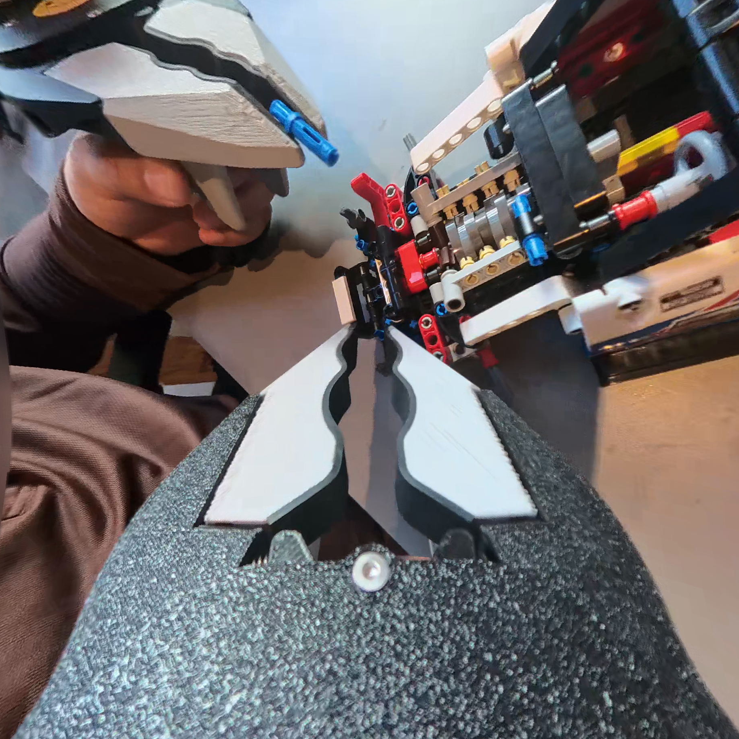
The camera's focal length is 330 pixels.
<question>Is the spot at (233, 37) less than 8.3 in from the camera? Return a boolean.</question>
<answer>True</answer>
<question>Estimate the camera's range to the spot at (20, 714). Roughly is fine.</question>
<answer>Around 6 in.</answer>
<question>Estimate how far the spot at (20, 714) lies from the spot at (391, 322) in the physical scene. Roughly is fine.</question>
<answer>About 9 in.</answer>
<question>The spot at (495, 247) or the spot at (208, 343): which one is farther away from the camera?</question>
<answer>The spot at (208, 343) is farther.</answer>
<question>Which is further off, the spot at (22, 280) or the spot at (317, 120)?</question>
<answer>The spot at (22, 280) lies farther out.</answer>
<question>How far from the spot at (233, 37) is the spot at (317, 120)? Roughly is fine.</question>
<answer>Looks like 2 in.</answer>
